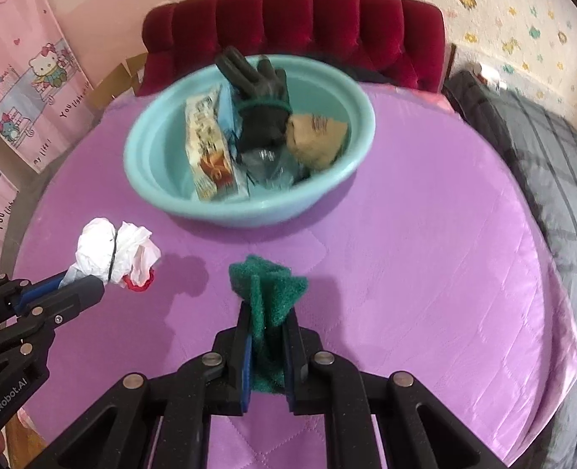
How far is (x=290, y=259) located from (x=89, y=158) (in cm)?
41.4

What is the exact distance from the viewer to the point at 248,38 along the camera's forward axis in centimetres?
77.1

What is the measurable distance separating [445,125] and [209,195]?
384 millimetres

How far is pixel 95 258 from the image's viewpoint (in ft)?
0.394

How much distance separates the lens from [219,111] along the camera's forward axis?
11.01 inches

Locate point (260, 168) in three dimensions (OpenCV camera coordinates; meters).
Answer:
(-0.031, -0.075, 0.286)

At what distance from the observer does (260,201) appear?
18.2cm

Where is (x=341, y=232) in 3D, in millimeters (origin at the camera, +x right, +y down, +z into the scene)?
(57, -2, 272)

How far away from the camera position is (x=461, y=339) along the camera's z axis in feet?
0.669

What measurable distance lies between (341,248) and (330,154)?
0.096 meters

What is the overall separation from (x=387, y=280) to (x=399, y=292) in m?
0.017

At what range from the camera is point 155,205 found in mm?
192

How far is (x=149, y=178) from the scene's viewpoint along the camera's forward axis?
0.223 m

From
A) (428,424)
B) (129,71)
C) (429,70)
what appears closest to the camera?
(428,424)

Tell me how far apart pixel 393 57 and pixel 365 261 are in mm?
932

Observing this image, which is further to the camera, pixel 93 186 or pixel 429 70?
pixel 429 70

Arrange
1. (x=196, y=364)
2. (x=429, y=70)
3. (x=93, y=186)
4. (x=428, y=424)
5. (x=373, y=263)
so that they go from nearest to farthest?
(x=428, y=424)
(x=196, y=364)
(x=373, y=263)
(x=93, y=186)
(x=429, y=70)

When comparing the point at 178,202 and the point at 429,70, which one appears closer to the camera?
the point at 178,202

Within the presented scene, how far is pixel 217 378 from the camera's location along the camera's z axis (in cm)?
7.0

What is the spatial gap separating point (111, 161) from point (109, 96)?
0.971 m

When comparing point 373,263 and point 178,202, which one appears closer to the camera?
point 178,202

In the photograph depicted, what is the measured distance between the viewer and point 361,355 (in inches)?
8.35

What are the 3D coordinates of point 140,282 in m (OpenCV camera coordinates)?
(-0.085, 0.028, 0.131)
